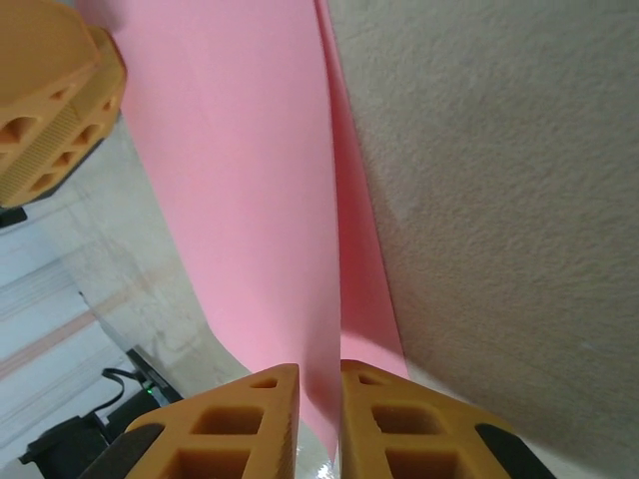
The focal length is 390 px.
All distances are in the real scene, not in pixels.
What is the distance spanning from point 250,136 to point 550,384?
78 mm

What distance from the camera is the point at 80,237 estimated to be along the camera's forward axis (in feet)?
1.133

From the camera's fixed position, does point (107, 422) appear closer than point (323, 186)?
No

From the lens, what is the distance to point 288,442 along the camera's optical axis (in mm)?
66

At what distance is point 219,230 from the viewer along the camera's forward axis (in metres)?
0.129

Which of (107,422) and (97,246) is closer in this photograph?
(97,246)

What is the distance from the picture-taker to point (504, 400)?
0.078m

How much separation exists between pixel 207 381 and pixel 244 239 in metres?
0.207

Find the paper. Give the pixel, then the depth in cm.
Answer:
(251, 180), 10.0 cm

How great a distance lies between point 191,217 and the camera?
0.463ft

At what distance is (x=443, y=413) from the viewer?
0.067 metres

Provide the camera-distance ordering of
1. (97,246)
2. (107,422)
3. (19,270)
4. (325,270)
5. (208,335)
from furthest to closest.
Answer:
(19,270)
(107,422)
(97,246)
(208,335)
(325,270)

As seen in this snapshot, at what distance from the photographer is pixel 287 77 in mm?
73

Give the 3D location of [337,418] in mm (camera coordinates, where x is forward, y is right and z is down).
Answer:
(90, 5, 42)

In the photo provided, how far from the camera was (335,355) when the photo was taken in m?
0.095

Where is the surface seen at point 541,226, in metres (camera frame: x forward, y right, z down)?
(0.055, 0.031, -0.002)

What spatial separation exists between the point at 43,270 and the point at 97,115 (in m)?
0.632

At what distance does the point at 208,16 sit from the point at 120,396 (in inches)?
19.29
